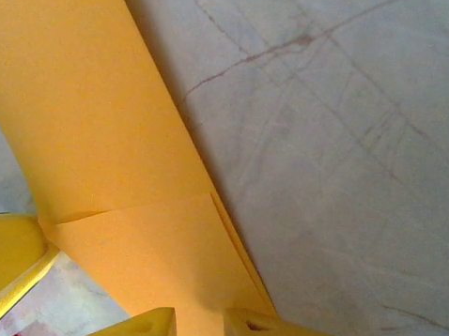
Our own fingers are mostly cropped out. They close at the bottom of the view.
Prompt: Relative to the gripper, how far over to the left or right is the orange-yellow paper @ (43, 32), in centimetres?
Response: It comes to 4.1 centimetres left.

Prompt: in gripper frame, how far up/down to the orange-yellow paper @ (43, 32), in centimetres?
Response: Shift 6.7 centimetres up.

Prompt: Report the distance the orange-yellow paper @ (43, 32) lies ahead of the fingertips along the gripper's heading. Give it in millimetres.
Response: Around 35 millimetres to go.

